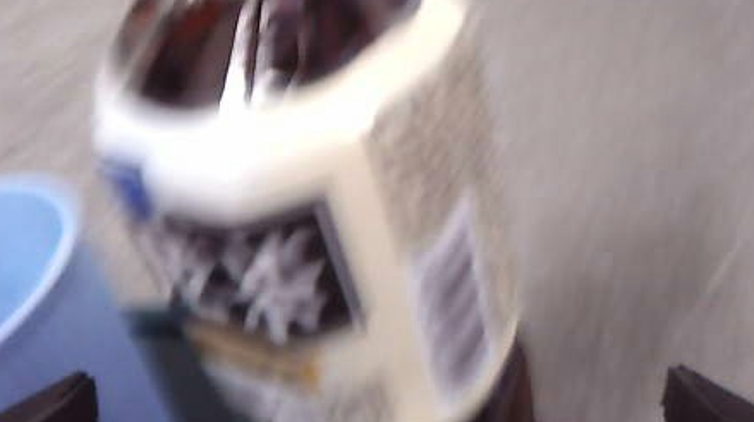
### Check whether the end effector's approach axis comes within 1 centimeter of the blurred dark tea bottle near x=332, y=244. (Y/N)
N

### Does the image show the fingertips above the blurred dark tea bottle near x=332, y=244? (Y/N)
N

